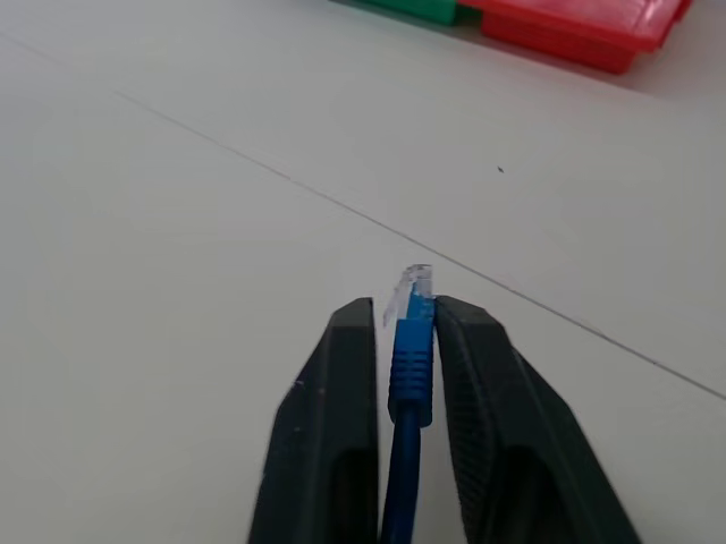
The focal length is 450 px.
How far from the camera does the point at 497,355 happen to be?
7.2 centimetres

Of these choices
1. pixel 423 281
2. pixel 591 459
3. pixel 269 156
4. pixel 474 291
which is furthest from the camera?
pixel 269 156

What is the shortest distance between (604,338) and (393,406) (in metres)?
0.093

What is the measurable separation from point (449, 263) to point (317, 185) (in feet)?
0.229

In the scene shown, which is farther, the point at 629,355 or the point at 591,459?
the point at 629,355

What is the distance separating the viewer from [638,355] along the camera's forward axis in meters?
0.138

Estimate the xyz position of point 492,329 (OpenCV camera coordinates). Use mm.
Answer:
(24, 10, 79)

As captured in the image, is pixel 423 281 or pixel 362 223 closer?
pixel 423 281

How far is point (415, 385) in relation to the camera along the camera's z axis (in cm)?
8.3

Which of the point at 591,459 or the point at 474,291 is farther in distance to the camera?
the point at 474,291

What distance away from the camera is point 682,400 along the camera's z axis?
5.02 inches

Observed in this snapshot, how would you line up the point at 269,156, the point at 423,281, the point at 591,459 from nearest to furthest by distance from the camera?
the point at 591,459
the point at 423,281
the point at 269,156

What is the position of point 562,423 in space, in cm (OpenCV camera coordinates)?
(2.9, 2.2, 6.3)

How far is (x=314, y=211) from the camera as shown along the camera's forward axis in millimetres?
185

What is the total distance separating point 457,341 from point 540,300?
89 millimetres

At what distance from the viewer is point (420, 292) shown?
10.1 centimetres

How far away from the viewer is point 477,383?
66 millimetres

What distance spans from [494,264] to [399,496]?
0.108m

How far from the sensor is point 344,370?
0.069m

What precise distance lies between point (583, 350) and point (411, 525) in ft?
0.299

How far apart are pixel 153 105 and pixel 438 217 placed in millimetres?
172

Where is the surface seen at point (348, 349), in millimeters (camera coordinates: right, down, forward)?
(-1, 13, 74)

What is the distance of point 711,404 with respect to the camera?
0.127 m
